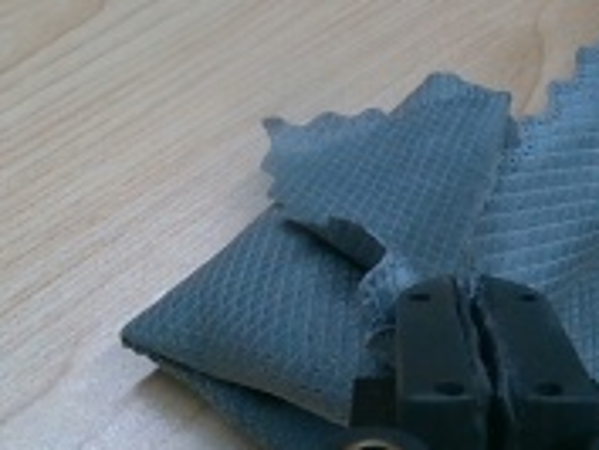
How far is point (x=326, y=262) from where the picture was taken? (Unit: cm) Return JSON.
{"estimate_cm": 13.2}
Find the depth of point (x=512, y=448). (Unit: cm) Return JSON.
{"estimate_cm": 7.3}
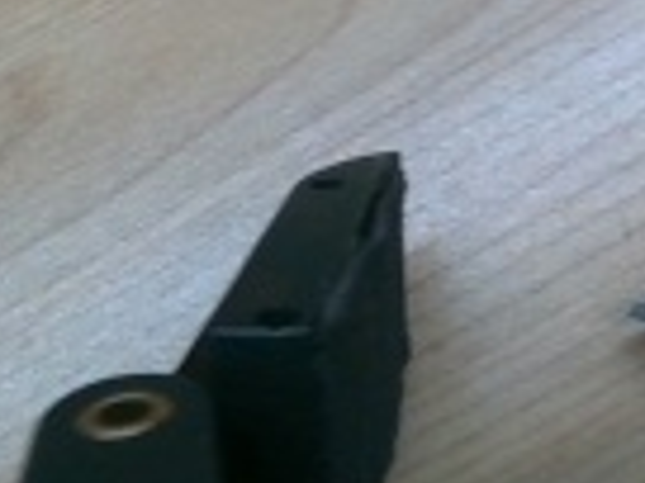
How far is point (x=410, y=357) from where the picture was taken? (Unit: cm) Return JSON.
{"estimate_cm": 11.0}
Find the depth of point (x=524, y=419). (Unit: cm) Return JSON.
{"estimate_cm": 10.6}
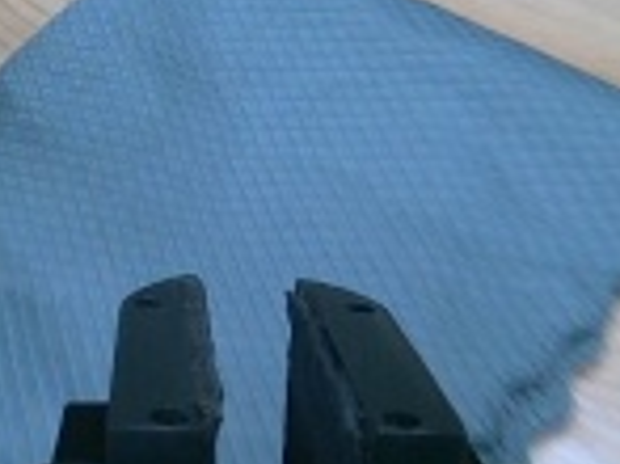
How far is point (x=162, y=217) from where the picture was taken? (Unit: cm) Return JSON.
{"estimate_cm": 17.2}
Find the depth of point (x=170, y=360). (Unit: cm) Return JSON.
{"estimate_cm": 8.0}
